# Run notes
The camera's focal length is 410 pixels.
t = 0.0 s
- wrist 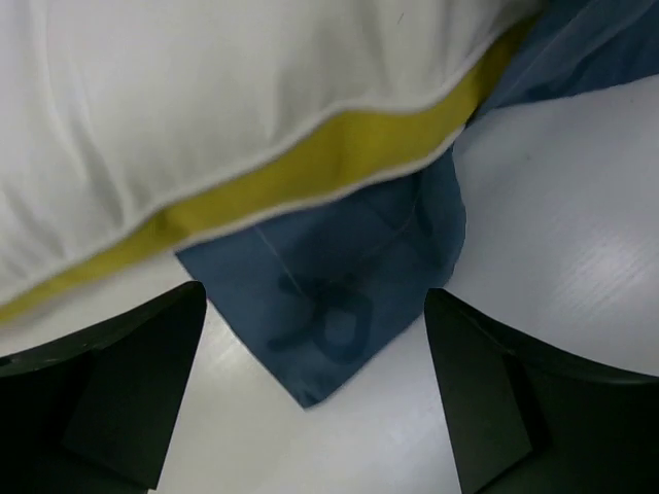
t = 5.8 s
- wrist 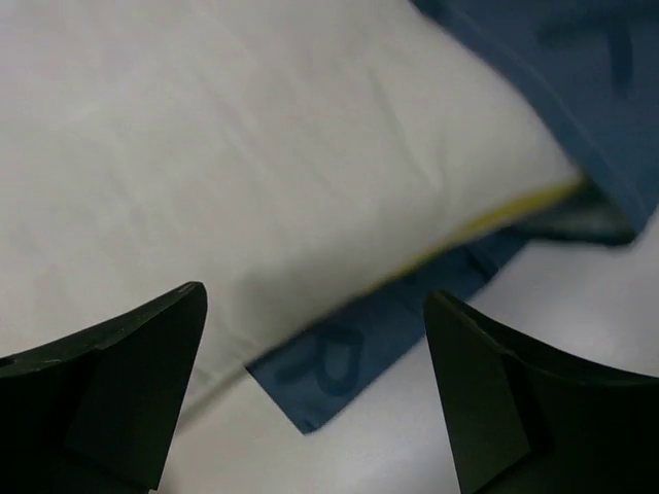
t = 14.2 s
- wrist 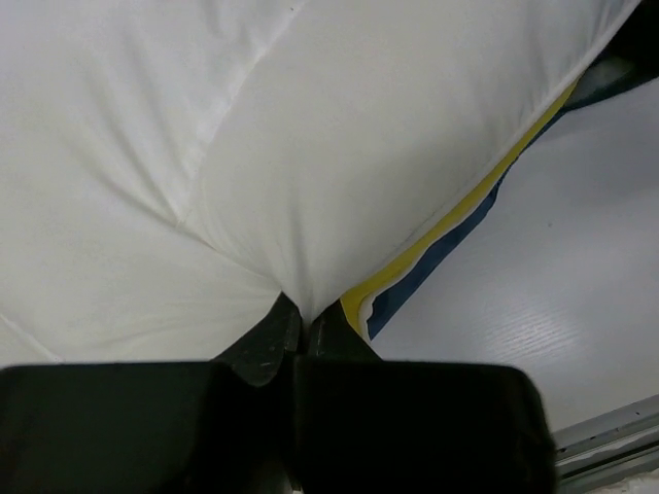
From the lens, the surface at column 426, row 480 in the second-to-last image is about twenty-five centimetres away.
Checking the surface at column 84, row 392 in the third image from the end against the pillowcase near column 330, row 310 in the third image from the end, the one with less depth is the surface at column 84, row 392 in the third image from the end.
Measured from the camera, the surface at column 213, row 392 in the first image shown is twenty-two centimetres away.
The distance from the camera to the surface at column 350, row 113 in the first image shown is thirteen centimetres.
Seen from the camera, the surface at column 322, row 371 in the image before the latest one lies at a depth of twenty-seven centimetres.
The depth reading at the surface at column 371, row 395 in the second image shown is twenty-six centimetres.
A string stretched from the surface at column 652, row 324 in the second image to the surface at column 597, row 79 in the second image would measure sixteen centimetres.
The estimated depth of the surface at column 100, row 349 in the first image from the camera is nine centimetres.
